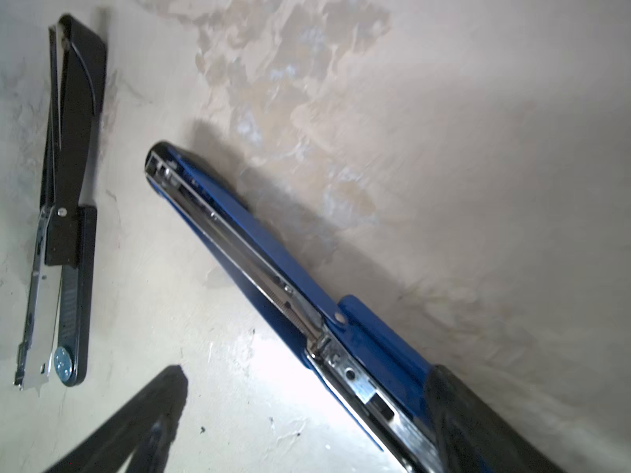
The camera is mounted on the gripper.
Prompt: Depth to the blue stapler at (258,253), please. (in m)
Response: Approximately 0.130 meters.

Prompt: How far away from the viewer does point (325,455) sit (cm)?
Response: Maybe 14.0 centimeters.

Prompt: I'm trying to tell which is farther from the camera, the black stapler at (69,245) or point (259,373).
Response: I'd go with the black stapler at (69,245).

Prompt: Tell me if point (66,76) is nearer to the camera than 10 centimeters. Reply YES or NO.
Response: NO

